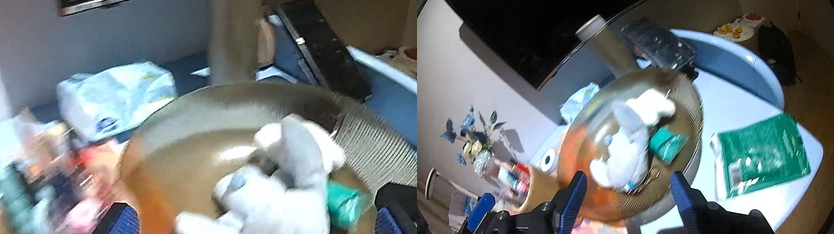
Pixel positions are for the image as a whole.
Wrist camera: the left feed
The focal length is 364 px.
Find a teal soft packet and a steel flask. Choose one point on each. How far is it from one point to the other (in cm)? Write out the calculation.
Teal soft packet: at (344, 204), depth ≈ 31.8 cm
Steel flask: at (234, 18), depth ≈ 43.4 cm
Difference in the image plane ≈ 22.5 cm
Depth difference = 43.4 - 31.8 = 11.6 cm
Total distance = sqrt(difference in the image plane^2 + depth difference^2) = sqrt(22.5^2 + 11.6^2) = 25.3 cm
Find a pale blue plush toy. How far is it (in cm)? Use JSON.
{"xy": [270, 201], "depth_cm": 29.2}
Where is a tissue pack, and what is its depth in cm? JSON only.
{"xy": [116, 98], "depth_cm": 41.3}
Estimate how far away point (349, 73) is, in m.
0.448
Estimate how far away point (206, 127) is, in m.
0.412
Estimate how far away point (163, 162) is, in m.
0.357
